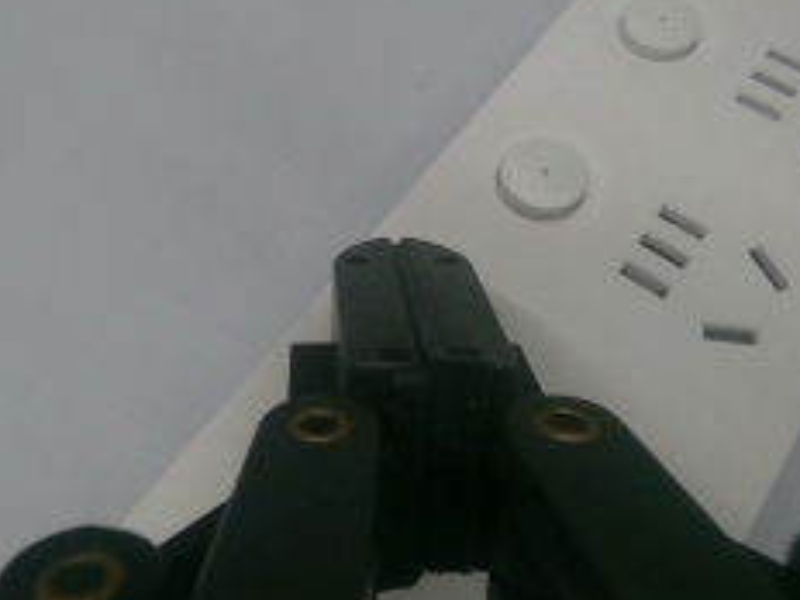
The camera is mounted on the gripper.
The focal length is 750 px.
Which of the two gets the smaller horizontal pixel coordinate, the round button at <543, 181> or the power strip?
The round button

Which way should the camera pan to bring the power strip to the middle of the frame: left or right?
Right

